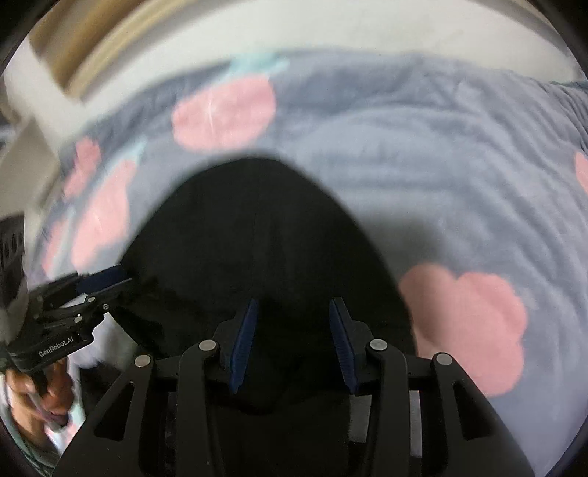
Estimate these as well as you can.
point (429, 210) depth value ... 18 cm
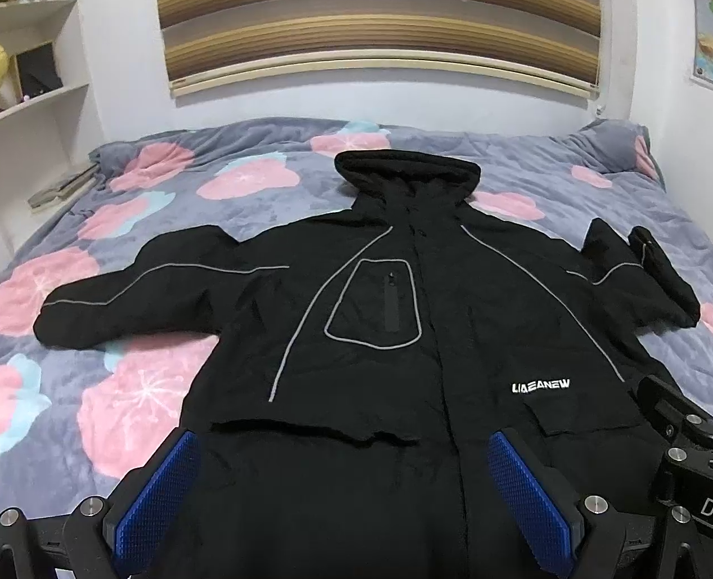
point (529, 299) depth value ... 41 cm
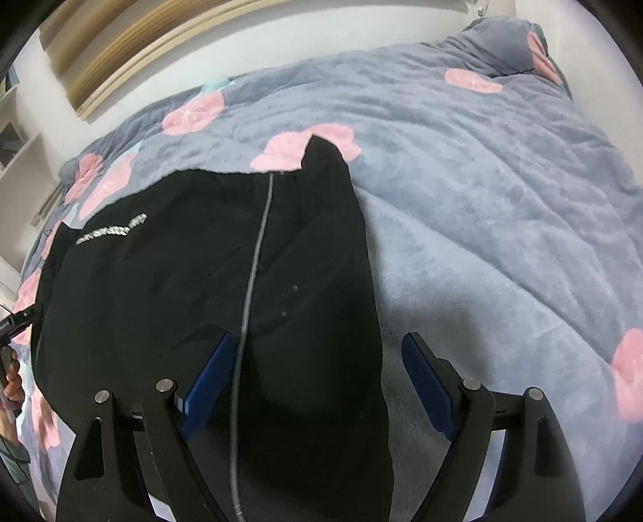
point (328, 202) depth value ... 15 cm
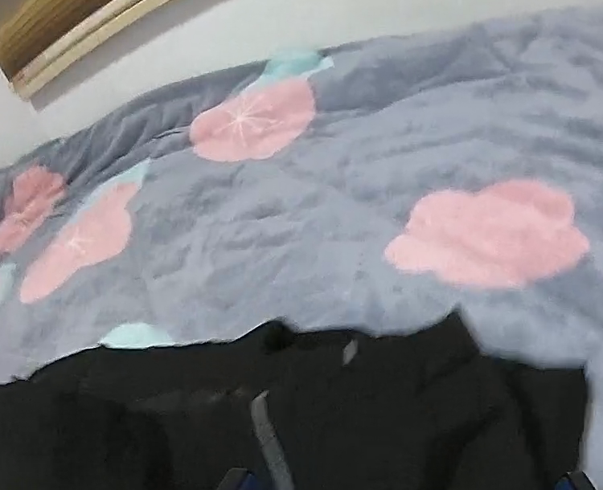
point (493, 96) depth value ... 49 cm
